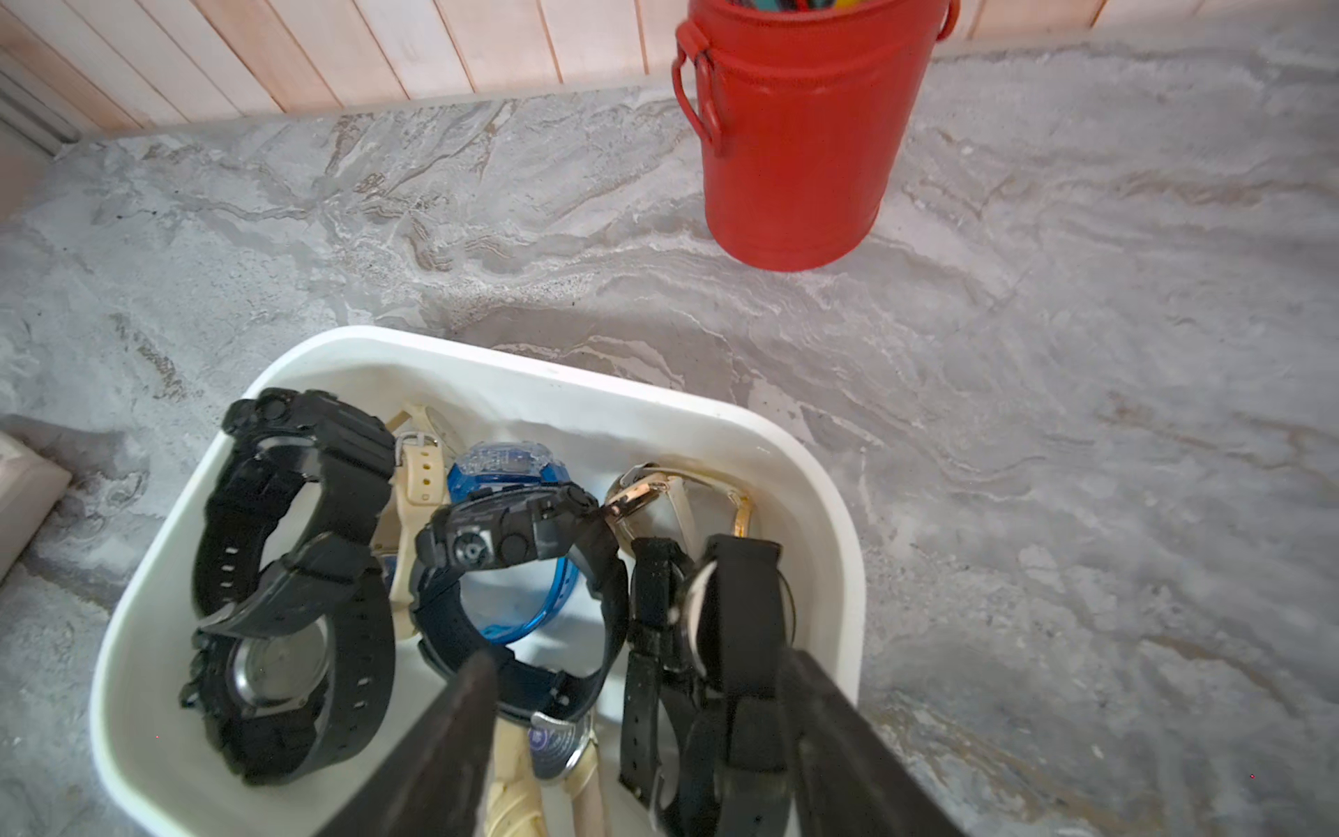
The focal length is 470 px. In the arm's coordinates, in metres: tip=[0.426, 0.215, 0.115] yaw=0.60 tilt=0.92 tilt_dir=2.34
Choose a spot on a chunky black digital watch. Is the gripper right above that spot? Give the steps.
Chunky black digital watch: at (281, 736)
Spot straight below the gripper: (683, 669)
Error right in the picture ≈ -0.143 m
Error up in the picture ≈ -0.022 m
Picture right, in the arm's axes = (cos(yaw), sin(yaw)) = (cos(0.60), sin(0.60)) = (0.825, 0.565)
Picture up, in the arm's axes = (-sin(yaw), cos(yaw)) = (-0.565, 0.825)
Move = error right × picture right + error up × picture up = -0.143 × (0.825, 0.565) + (-0.022) × (-0.565, 0.825) = (-0.106, -0.099) m
Target = tip + move = (0.426, 0.215) + (-0.106, -0.099) = (0.320, 0.116) m
Length of the move = √((-0.106)² + (-0.099)²) = 0.145 m
Lined up (within 0.02 m)? 0.145 ≥ 0.02, so no
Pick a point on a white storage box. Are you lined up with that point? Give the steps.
White storage box: at (611, 423)
Spot straight below the gripper: (683, 669)
Error right in the picture ≈ -0.026 m
Error up in the picture ≈ 0.079 m
Picture right, in the arm's axes = (cos(yaw), sin(yaw)) = (cos(0.60), sin(0.60)) = (0.825, 0.565)
Picture up, in the arm's axes = (-sin(yaw), cos(yaw)) = (-0.565, 0.825)
Move = error right × picture right + error up × picture up = -0.026 × (0.825, 0.565) + 0.079 × (-0.565, 0.825) = (-0.066, 0.050) m
Target = tip + move = (0.426, 0.215) + (-0.066, 0.050) = (0.360, 0.265) m
Length of the move = √((-0.066)² + 0.050²) = 0.083 m
Lined up (within 0.02 m)? 0.083 ≥ 0.02, so no
